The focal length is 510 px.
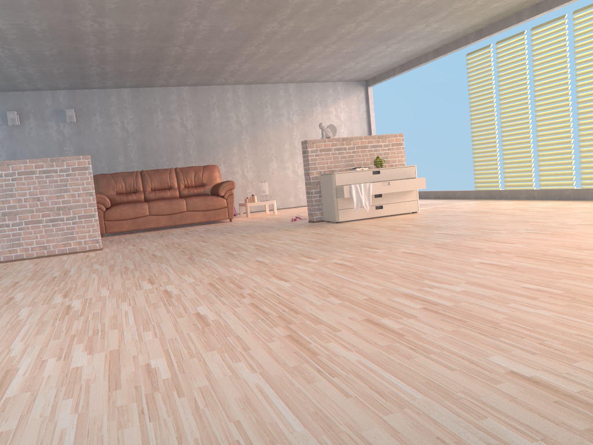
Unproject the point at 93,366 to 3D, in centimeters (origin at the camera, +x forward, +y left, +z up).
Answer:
(181, 71, -51)

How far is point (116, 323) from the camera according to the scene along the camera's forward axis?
238cm

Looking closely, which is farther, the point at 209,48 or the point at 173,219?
the point at 173,219

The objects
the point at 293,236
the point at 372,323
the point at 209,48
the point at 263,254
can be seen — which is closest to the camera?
the point at 372,323

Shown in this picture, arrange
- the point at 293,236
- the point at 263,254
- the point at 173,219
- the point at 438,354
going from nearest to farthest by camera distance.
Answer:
the point at 438,354 → the point at 263,254 → the point at 293,236 → the point at 173,219

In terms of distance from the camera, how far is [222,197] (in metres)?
8.20

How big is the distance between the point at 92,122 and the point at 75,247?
409 cm

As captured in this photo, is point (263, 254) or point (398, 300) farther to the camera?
point (263, 254)

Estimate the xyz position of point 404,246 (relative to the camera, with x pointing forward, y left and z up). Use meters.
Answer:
(3.87, -0.81, -0.18)

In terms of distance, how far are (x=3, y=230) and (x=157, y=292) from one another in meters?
3.29

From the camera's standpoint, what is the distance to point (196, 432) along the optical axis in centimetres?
124

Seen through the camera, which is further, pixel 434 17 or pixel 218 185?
pixel 218 185

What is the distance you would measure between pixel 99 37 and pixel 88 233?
7.74 feet

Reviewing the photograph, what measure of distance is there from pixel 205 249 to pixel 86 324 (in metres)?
2.48

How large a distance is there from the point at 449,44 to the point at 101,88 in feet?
19.4

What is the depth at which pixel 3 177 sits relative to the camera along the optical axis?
536 centimetres

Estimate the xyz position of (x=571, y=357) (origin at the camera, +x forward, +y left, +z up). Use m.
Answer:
(1.48, -0.79, -0.39)

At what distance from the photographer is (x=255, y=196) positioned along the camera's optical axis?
29.8ft

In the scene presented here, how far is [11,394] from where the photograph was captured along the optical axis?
1614 millimetres

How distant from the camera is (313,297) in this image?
2.52 metres

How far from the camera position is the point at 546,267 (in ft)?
8.78

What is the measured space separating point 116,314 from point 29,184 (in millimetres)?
3583

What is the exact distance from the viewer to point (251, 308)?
2418 mm
